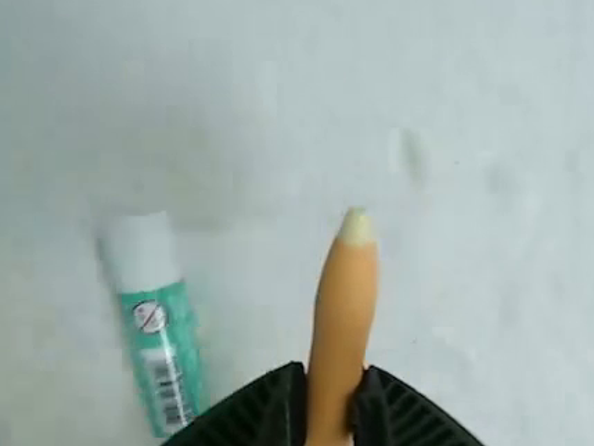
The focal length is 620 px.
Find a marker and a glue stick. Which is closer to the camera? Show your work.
Marker: pixel (348, 283), depth ≈ 12.8 cm
Glue stick: pixel (139, 241), depth ≈ 18.8 cm
Depths: 12.8 < 18.8
Answer: marker
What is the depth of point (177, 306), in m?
0.182
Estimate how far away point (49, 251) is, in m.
0.191
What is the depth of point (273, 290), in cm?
19.2
